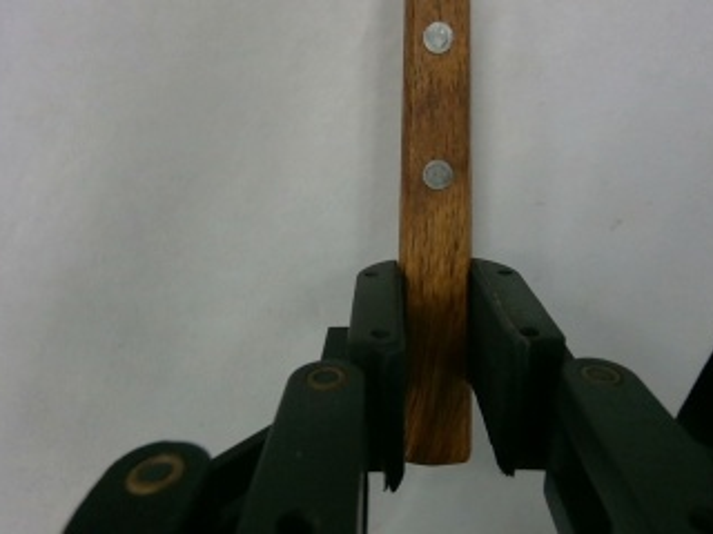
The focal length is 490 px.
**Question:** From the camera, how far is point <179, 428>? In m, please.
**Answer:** 0.122m

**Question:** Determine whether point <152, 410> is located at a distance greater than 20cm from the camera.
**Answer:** no

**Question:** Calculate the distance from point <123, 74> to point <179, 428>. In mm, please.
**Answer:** 86mm

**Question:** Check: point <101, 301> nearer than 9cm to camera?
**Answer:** no

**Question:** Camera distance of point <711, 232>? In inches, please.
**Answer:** 4.2in

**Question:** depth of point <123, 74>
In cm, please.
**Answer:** 11.8cm

